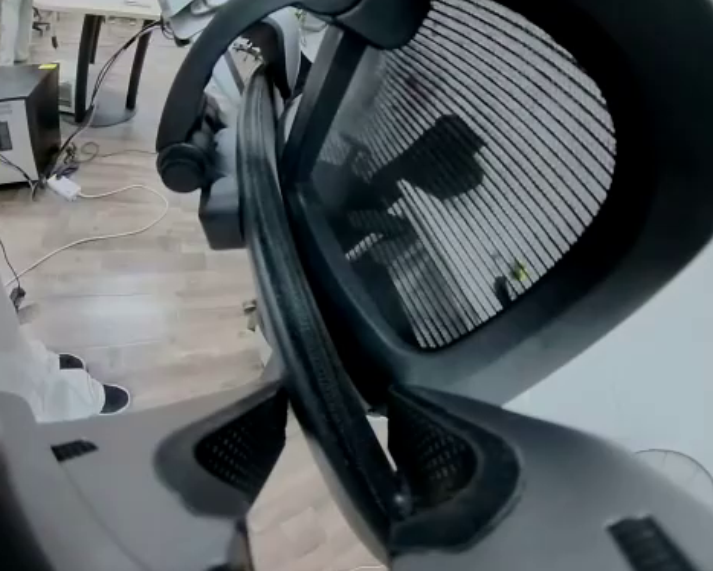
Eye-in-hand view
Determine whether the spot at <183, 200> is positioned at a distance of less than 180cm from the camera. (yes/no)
Yes
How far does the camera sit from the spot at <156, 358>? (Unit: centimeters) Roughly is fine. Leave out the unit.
64
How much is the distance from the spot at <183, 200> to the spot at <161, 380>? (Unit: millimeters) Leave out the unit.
880
